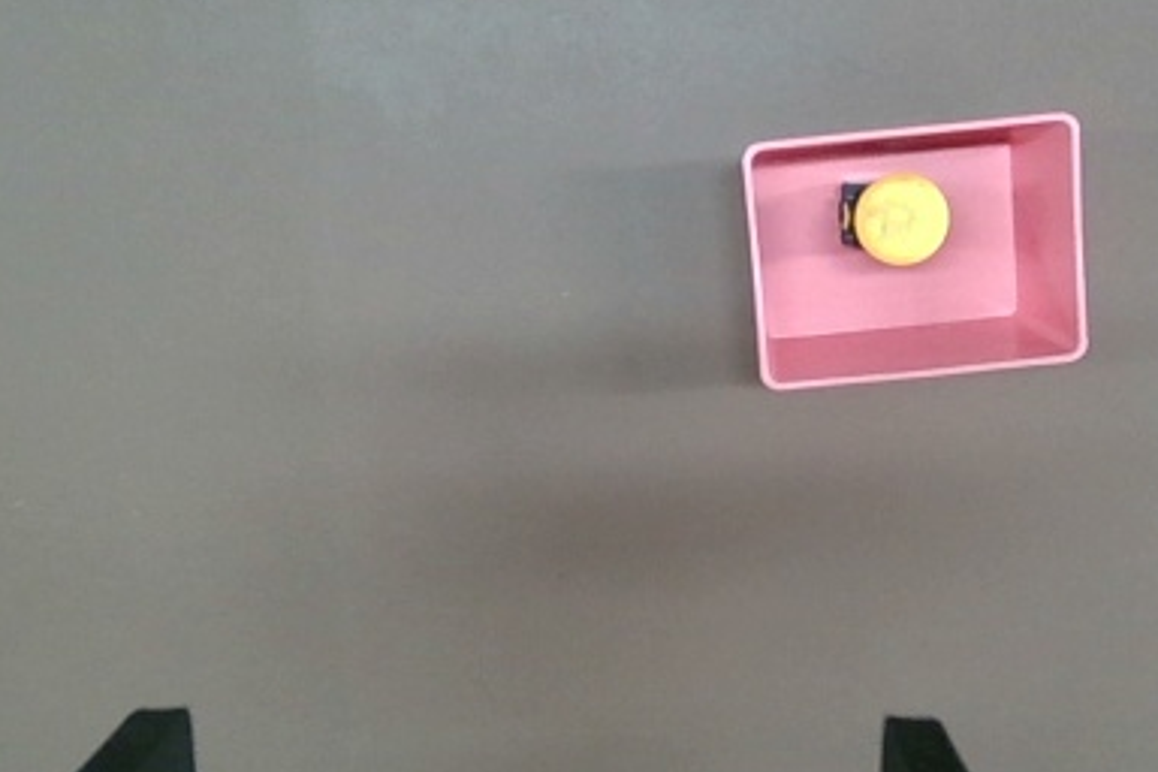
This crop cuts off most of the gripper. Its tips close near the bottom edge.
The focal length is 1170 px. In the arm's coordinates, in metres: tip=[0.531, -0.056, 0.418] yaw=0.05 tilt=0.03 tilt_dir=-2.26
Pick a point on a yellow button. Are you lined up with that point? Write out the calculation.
Yellow button: at (903, 218)
Going straight down, the gripper lands at: (613, 324)
Error right in the picture ~ 0.124 m
Error up in the picture ~ 0.055 m
Picture right, in the arm's axes = (cos(yaw), sin(yaw)) = (cos(0.05), sin(0.05)) = (0.999, 0.050)
Picture up, in the arm's axes = (-sin(yaw), cos(yaw)) = (-0.050, 0.999)
Move = error right * picture right + error up * picture up = 0.124 * (0.999, 0.050) + 0.055 * (-0.050, 0.999) = (0.121, 0.061) m
New position = tip + move = (0.531, -0.056) + (0.121, 0.061) = (0.652, 0.005) m
Distance to move = sqrt(0.121**2 + 0.061**2) = 0.136 m
Lined up (within 0.02 m)? 0.136 >= 0.02, so no
